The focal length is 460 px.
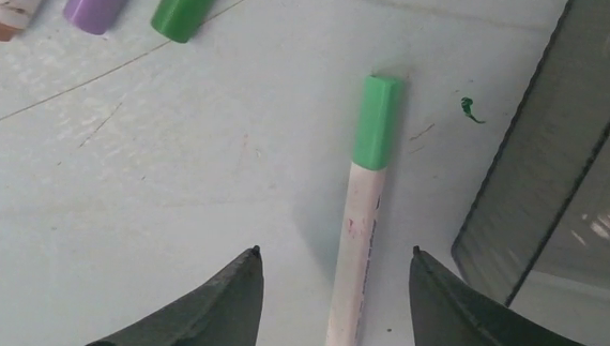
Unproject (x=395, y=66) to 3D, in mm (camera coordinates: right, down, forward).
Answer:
(31, -36, 157)

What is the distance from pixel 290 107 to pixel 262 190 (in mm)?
32

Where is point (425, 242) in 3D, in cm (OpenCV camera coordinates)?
(4.8, 2.8, 17.9)

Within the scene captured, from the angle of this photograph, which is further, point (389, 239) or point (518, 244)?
point (389, 239)

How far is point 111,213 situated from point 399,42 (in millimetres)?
119

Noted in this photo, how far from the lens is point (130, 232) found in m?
0.18

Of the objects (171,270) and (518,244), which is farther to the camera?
(171,270)

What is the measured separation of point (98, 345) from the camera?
0.251ft

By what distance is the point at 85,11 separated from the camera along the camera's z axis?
0.14 metres

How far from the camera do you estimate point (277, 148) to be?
16.6 cm

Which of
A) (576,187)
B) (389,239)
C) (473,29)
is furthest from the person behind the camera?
(389,239)

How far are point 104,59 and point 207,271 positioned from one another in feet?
0.28

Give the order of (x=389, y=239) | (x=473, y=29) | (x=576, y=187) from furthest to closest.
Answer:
(x=389, y=239)
(x=473, y=29)
(x=576, y=187)

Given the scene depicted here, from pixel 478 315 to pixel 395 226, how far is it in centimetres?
9.1

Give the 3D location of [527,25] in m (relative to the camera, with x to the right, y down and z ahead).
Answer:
(0.074, -0.049, 0.152)

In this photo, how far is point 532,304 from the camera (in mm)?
190

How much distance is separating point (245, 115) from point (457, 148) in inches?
3.03

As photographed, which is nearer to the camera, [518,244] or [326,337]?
[518,244]

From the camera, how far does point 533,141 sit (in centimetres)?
14.3

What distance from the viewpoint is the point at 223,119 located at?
0.533ft

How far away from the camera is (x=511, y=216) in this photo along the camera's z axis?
143 millimetres

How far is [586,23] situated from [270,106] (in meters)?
0.10

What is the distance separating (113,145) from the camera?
0.17 metres
